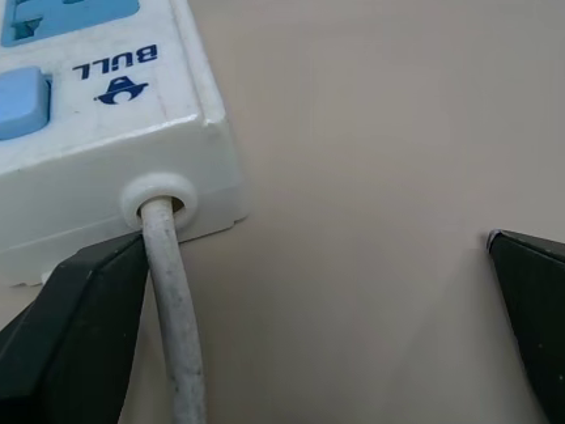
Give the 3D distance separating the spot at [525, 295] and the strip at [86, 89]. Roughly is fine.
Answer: about 88 mm
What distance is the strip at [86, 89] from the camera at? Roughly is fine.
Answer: about 99 mm
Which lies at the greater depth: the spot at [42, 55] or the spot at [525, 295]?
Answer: the spot at [42, 55]
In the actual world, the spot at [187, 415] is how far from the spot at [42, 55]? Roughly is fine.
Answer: about 79 mm
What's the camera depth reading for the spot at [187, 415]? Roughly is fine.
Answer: about 82 mm
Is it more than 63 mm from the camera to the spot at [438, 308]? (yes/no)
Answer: yes
